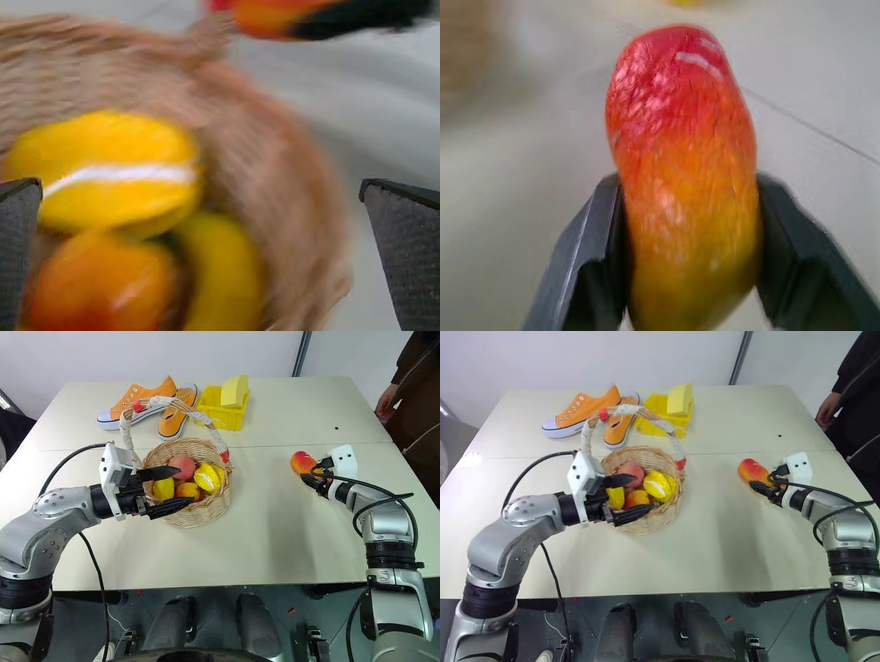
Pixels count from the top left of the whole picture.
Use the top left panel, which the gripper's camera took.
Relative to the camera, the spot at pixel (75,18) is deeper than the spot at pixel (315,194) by 3 centimetres.
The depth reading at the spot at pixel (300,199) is 20 centimetres.
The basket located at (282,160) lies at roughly 21 centimetres from the camera.
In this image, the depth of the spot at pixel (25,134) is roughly 23 centimetres.
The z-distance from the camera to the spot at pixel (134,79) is 24 centimetres.
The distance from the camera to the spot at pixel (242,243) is 22 centimetres.
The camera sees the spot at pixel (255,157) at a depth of 22 centimetres.
